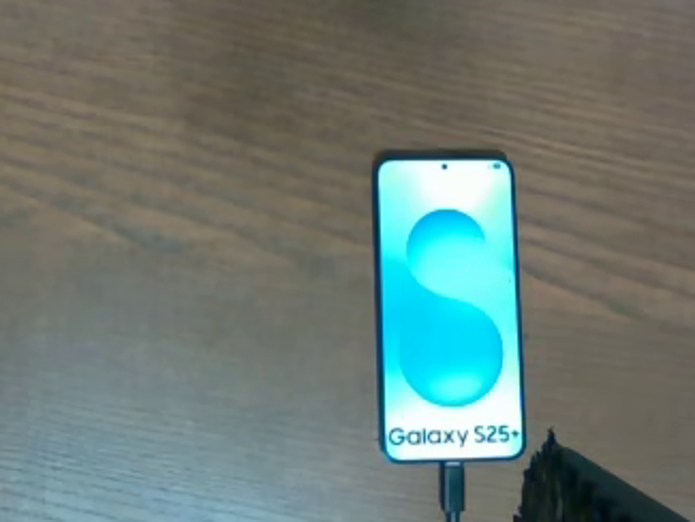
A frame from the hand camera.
Q: What's the z-distance of the surface at (24,351) from the camera?
A: 33.3 centimetres
Q: Give me the depth of the surface at (326,328).
A: 36.8 centimetres
Q: Report the point-to-point distance between the surface at (649,324) and the surface at (433,268).
A: 12.7 centimetres
Q: Along the viewing direction, how far away is the surface at (24,187)?
A: 33.8 centimetres
